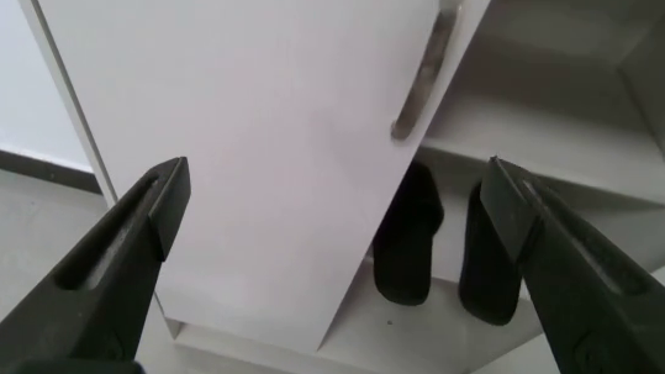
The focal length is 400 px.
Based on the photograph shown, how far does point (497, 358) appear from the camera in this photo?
0.586 m

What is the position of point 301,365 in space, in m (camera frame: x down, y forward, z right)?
(0.349, 0.785, -0.061)

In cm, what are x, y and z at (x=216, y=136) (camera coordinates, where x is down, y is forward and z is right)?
(-4.2, 32.9, -9.5)

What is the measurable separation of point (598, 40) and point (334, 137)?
1.377ft

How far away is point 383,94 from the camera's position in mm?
279

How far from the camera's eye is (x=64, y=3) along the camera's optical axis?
10.20 inches

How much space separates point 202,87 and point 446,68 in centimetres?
17.0

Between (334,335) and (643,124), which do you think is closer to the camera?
(643,124)

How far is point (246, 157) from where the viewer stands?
0.343 metres

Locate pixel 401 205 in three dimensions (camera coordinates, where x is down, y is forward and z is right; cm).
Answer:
(2.5, 56.3, 9.4)

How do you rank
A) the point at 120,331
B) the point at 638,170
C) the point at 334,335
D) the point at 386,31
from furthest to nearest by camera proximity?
the point at 334,335, the point at 638,170, the point at 386,31, the point at 120,331

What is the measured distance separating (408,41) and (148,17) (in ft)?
0.553

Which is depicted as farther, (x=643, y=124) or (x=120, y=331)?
(x=643, y=124)

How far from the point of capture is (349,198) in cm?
36.1

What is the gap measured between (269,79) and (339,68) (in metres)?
0.050

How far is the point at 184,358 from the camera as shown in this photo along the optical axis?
76.6 cm

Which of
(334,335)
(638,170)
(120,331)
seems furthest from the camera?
(334,335)

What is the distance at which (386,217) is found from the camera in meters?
0.562

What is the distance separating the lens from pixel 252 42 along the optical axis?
0.862ft

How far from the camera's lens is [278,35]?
25.7 centimetres

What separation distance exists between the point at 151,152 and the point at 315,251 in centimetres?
19.1

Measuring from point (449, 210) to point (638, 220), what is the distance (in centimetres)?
23.6
